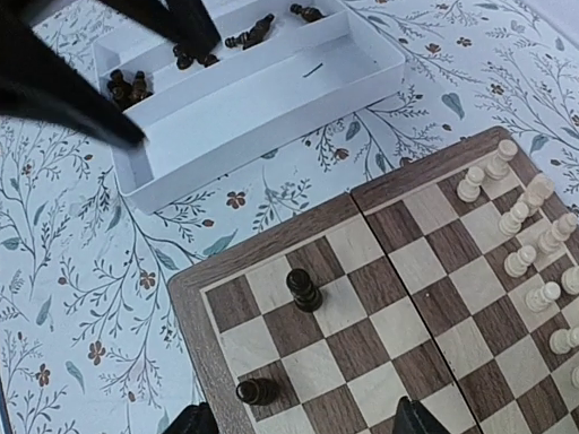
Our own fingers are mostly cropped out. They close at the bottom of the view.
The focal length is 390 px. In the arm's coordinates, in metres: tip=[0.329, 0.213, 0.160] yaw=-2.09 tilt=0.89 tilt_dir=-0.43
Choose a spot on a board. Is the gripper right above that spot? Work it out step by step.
Board: pixel (424, 320)
Going straight down, the gripper lands at: (326, 407)
Offset right in the picture ≈ 0.062 m
Offset up in the picture ≈ 0.049 m
Picture right, in the arm's axes = (cos(yaw), sin(yaw)) = (cos(-2.09), sin(-2.09)) = (-0.496, -0.868)
Picture up, in the arm's axes = (-sin(yaw), cos(yaw)) = (0.868, -0.496)
Move = offset right × picture right + offset up × picture up = 0.062 × (-0.496, -0.868) + 0.049 × (0.868, -0.496) = (0.012, -0.078) m
New position = tip + move = (0.329, 0.213) + (0.012, -0.078) = (0.341, 0.135) m
Distance to move = √(0.012² + (-0.078)²) = 0.079 m
Lined up (within 0.02 m)? 0.079 ≥ 0.02, so no
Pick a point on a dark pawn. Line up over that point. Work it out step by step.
Dark pawn: pixel (307, 294)
Going straight down, the gripper lands at: (326, 407)
Offset right in the picture ≈ -0.008 m
Offset up in the picture ≈ 0.064 m
Picture right, in the arm's axes = (cos(yaw), sin(yaw)) = (cos(-2.09), sin(-2.09)) = (-0.496, -0.868)
Picture up, in the arm's axes = (-sin(yaw), cos(yaw)) = (0.868, -0.496)
Move = offset right × picture right + offset up × picture up = -0.008 × (-0.496, -0.868) + 0.064 × (0.868, -0.496) = (0.060, -0.025) m
New position = tip + move = (0.329, 0.213) + (0.060, -0.025) = (0.389, 0.188) m
Distance to move = √(0.060² + (-0.025)²) = 0.065 m
Lined up before moving (within 0.02 m)? 0.065 ≥ 0.02, so no
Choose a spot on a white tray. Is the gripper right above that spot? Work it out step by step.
White tray: pixel (213, 119)
Going straight down, the gripper lands at: (326, 407)
Offset right in the picture ≈ -0.095 m
Offset up in the picture ≈ 0.247 m
Picture right, in the arm's axes = (cos(yaw), sin(yaw)) = (cos(-2.09), sin(-2.09)) = (-0.496, -0.868)
Picture up, in the arm's axes = (-sin(yaw), cos(yaw)) = (0.868, -0.496)
Move = offset right × picture right + offset up × picture up = -0.095 × (-0.496, -0.868) + 0.247 × (0.868, -0.496) = (0.262, -0.040) m
New position = tip + move = (0.329, 0.213) + (0.262, -0.040) = (0.591, 0.173) m
Distance to move = √(0.262² + (-0.040)²) = 0.265 m
Lined up (within 0.02 m)? 0.265 ≥ 0.02, so no
